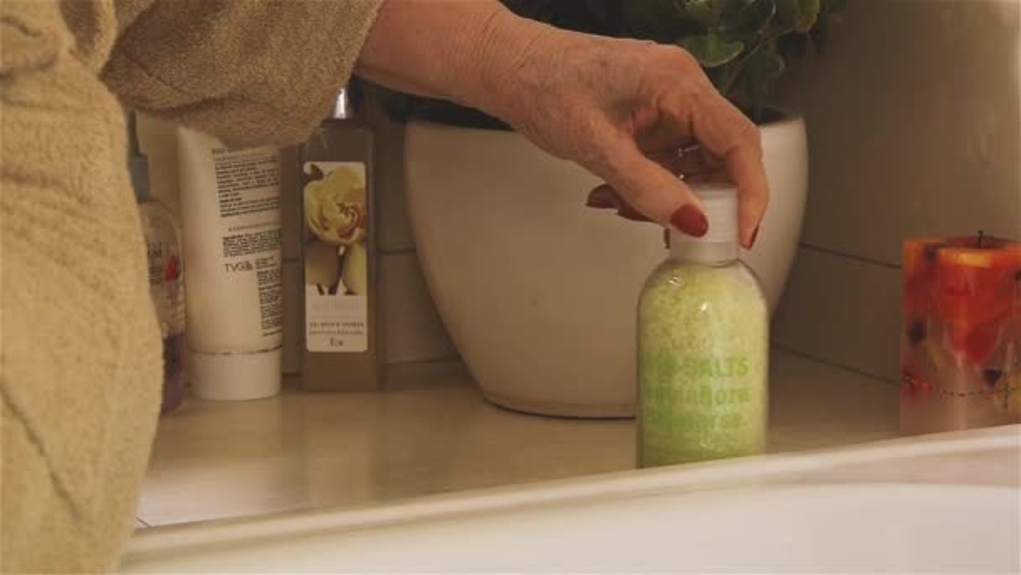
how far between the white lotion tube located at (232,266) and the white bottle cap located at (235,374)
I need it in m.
My estimate is 0.07m.
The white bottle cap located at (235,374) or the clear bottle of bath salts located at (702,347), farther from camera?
The white bottle cap, I'd say.
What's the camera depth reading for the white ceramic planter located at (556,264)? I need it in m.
Around 1.46m.
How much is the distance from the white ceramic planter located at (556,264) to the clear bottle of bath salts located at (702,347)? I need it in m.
About 0.21m, straight-line.
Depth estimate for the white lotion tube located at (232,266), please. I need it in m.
Around 1.57m.
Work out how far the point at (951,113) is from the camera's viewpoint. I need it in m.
I'd say 1.58m.
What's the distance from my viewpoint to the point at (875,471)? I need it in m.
1.25m from the camera.
